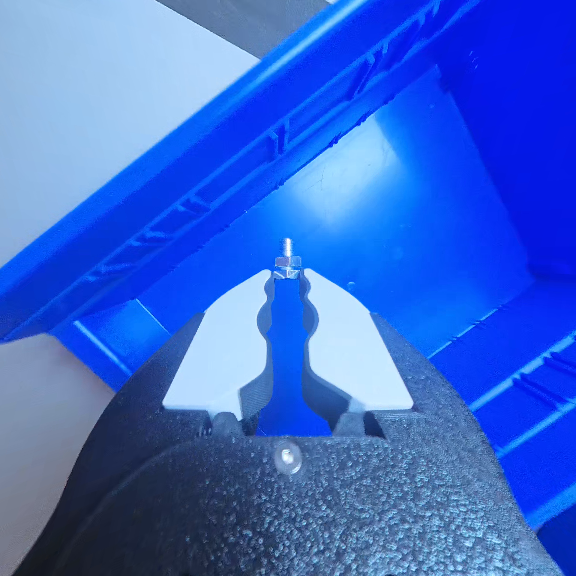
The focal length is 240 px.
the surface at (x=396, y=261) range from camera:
18.6 centimeters.
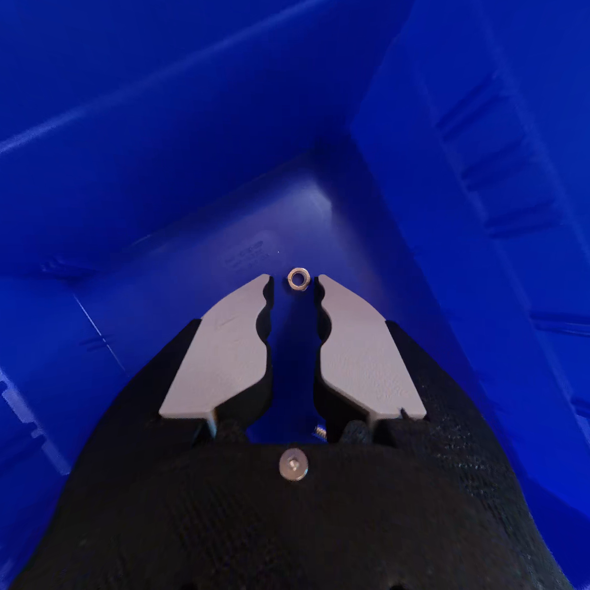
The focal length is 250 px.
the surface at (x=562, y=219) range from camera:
8.5 centimeters.
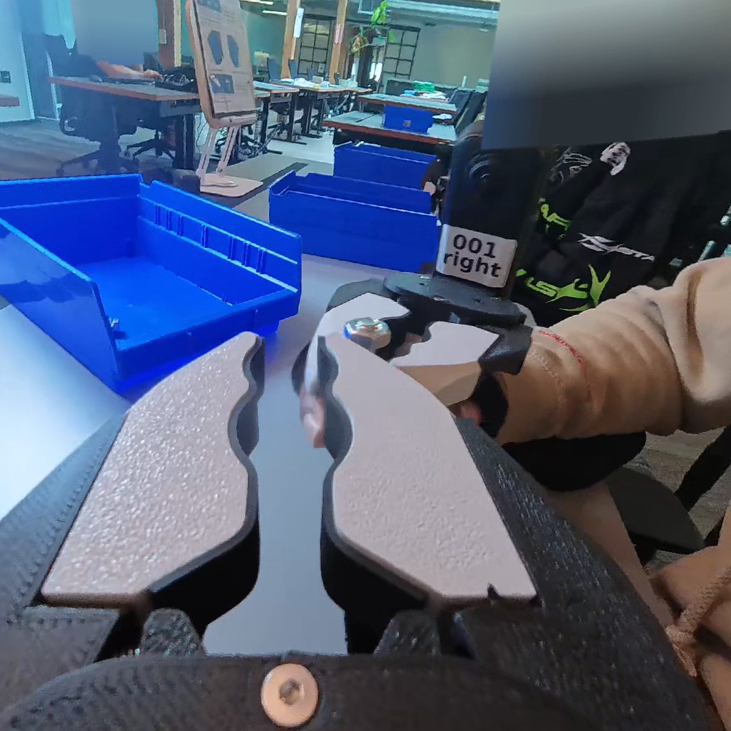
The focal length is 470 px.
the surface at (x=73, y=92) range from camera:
303.0 centimeters.
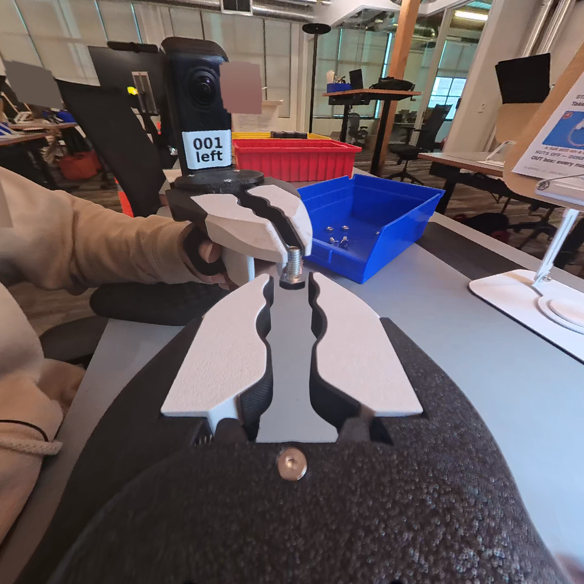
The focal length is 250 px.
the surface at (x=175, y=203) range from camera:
16.0 centimeters.
